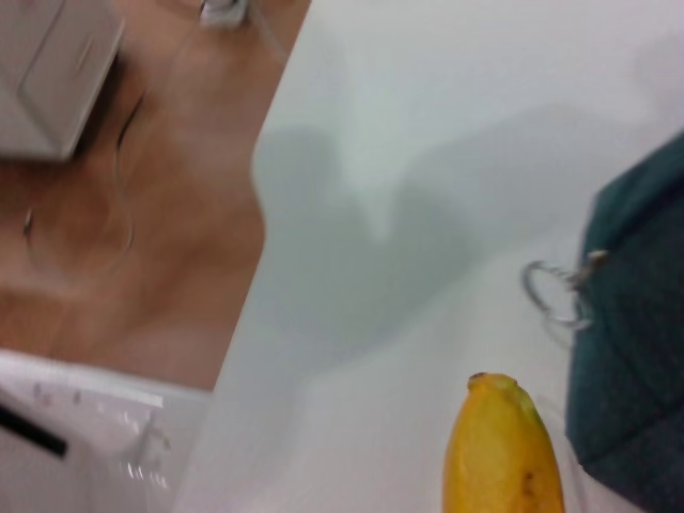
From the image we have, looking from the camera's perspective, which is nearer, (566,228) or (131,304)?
(566,228)

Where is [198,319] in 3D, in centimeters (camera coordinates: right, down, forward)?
(-30.9, 12.4, 132.7)

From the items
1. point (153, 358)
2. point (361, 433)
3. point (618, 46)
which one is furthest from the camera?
point (153, 358)

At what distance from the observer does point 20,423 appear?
1.948 ft

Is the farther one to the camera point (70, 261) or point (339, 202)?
point (70, 261)

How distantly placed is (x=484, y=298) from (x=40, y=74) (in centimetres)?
136.0

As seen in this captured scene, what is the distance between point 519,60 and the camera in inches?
14.89

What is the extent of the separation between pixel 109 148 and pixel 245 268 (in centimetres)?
48.1

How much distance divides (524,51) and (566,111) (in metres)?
0.048

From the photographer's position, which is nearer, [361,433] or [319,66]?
[361,433]

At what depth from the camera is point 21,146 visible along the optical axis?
1508 mm

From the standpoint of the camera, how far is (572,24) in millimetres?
389

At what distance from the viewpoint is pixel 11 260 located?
4.680ft

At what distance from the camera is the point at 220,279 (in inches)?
53.76

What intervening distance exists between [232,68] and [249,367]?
144.3 centimetres

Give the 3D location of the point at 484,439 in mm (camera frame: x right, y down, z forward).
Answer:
(53, 71, 254)

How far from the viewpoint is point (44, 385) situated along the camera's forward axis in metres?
0.846

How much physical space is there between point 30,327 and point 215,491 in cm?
122.8

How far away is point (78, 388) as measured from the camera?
841 millimetres

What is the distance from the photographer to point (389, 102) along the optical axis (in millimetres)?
370

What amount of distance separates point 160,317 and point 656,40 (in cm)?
113.7

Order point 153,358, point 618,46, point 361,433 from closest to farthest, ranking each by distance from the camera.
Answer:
point 361,433, point 618,46, point 153,358

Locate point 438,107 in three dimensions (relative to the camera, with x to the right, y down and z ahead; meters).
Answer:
(0.051, -0.085, 0.367)
